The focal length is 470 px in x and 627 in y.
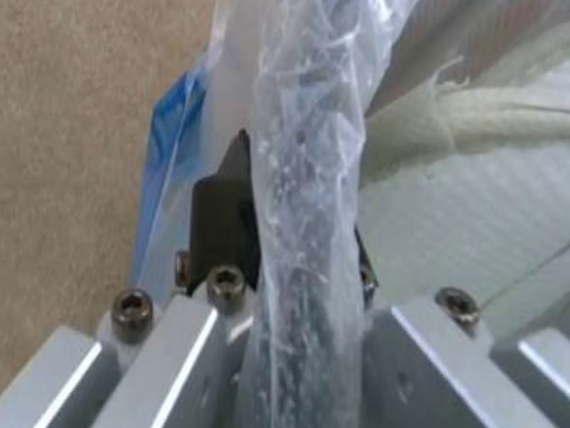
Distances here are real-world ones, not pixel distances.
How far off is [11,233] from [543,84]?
376 millimetres

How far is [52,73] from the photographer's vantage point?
41.4cm

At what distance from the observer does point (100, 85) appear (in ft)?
1.434

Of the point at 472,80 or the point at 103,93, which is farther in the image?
the point at 103,93

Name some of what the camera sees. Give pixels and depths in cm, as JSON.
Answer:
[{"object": "crinkly liner bag", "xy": [309, 139], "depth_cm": 10.1}]

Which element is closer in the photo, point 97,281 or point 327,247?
point 327,247

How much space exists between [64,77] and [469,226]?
0.372 metres

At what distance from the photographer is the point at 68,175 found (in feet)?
1.325

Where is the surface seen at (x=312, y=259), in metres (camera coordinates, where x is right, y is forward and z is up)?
(0.005, 0.099, -0.007)

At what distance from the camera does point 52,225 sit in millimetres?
388

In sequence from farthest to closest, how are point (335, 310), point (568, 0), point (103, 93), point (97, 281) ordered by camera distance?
point (103, 93), point (97, 281), point (568, 0), point (335, 310)

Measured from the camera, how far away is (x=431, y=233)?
0.198m

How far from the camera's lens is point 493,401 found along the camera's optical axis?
2.97 inches

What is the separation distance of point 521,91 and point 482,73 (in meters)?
0.015

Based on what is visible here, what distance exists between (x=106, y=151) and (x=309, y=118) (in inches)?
14.57

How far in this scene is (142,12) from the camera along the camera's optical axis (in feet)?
1.571

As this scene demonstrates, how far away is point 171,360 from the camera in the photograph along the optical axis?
0.077m

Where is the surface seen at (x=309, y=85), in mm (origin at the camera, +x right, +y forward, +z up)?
(5, 102, 21)
